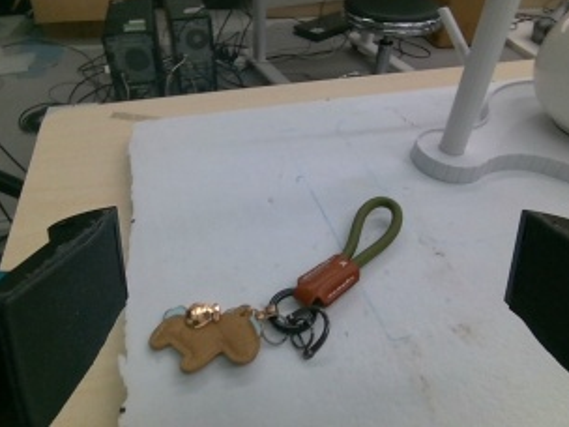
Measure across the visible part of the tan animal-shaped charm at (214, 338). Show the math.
True span ≈ 5.7 cm
Endpoints: (150, 338), (259, 338)
Apparent span = 259 - 150 = 109 px
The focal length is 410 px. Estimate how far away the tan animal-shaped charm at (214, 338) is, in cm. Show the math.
Depth = focal length * true span / apparent span = 410 * 5.7 / 109 = 21.4 cm
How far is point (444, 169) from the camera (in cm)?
31.8
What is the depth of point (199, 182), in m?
0.315
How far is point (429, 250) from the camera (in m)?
0.269
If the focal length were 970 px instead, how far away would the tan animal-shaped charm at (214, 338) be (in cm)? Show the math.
Depth = focal length * true span / apparent span = 970 * 5.7 / 109 = 50.7 cm
